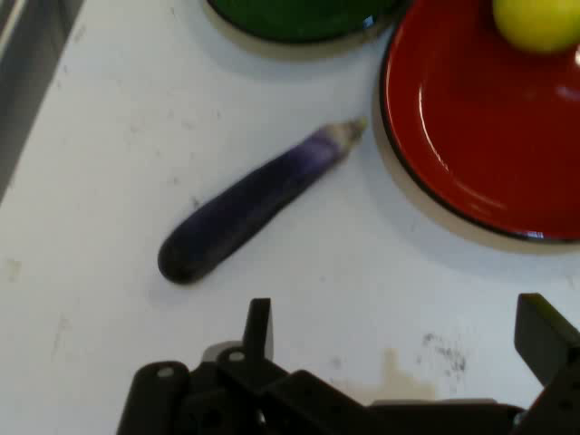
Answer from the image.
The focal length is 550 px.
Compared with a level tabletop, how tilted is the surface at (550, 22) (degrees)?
about 61°
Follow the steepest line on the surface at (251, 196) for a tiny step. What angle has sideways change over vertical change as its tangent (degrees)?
about 76°
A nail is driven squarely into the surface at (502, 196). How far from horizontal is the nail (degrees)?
about 87°
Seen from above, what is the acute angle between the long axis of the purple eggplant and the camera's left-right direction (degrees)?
about 38°
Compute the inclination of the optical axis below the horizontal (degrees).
about 72°
